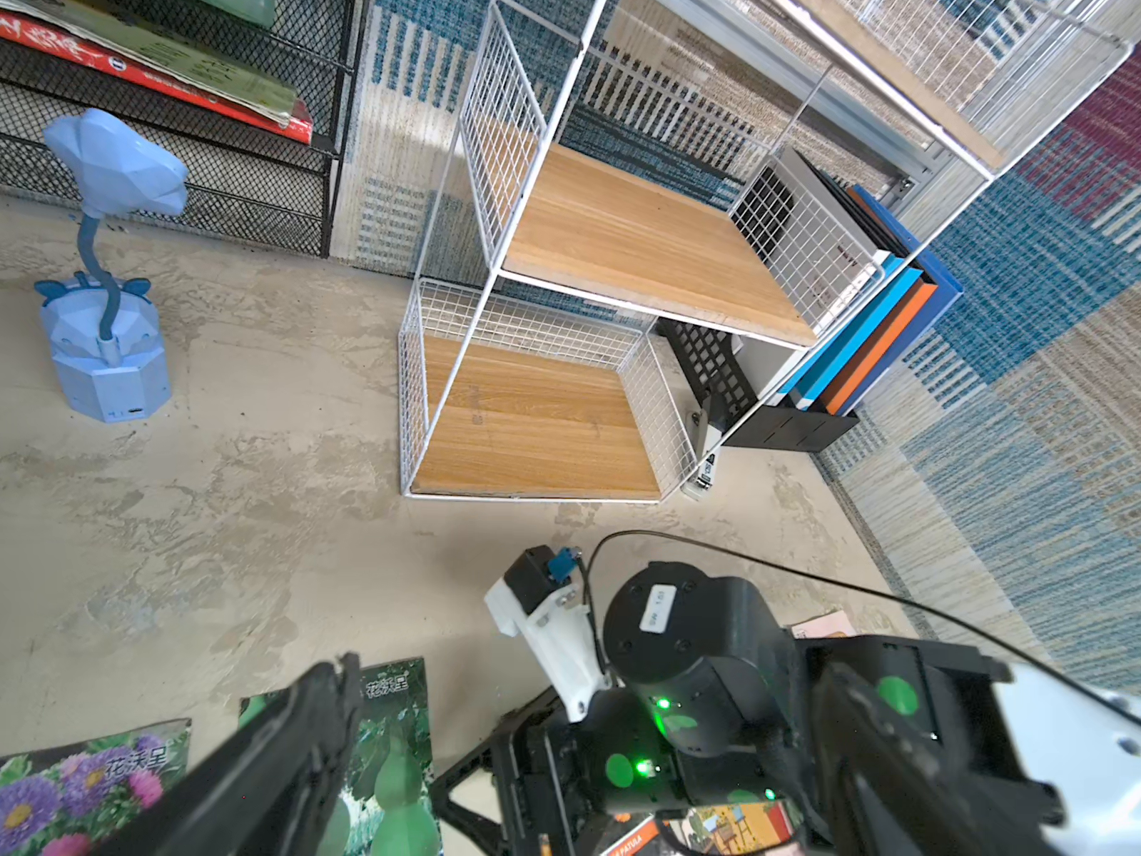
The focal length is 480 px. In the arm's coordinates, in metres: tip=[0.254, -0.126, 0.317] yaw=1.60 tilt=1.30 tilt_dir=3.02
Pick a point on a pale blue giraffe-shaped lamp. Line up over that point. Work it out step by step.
Pale blue giraffe-shaped lamp: at (98, 315)
Spot straight below the gripper: (353, 854)
Error right in the image ≈ -0.252 m
Error up in the image ≈ 0.239 m
Image right, in the arm's axes = (cos(yaw), sin(yaw)) = (cos(1.60), sin(1.60)) = (-0.029, 1.000)
Image up, in the arm's axes = (-sin(yaw), cos(yaw)) = (-1.000, -0.029)
Move = error right × image right + error up × image up = -0.252 × (-0.029, 1.000) + 0.239 × (-1.000, -0.029) = (-0.232, -0.259) m
Goal = tip + move = (0.254, -0.126) + (-0.232, -0.259) = (0.022, -0.385) m
Distance to move = √((-0.232)² + (-0.259)²) = 0.348 m
Lined up before the move (within 0.02 m)? 0.348 ≥ 0.02, so no
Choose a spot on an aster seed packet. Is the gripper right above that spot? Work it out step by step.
Aster seed packet: at (36, 804)
Spot straight below the gripper: (353, 854)
Error right in the image ≈ -0.158 m
Error up in the image ≈ 0.013 m
Image right, in the arm's axes = (cos(yaw), sin(yaw)) = (cos(1.60), sin(1.60)) = (-0.029, 1.000)
Image up, in the arm's axes = (-sin(yaw), cos(yaw)) = (-1.000, -0.029)
Move = error right × image right + error up × image up = -0.158 × (-0.029, 1.000) + 0.013 × (-1.000, -0.029) = (-0.008, -0.158) m
Goal = tip + move = (0.254, -0.126) + (-0.008, -0.158) = (0.246, -0.284) m
Distance to move = √((-0.008)² + (-0.158)²) = 0.158 m
Lined up (within 0.02 m)? 0.158 ≥ 0.02, so no
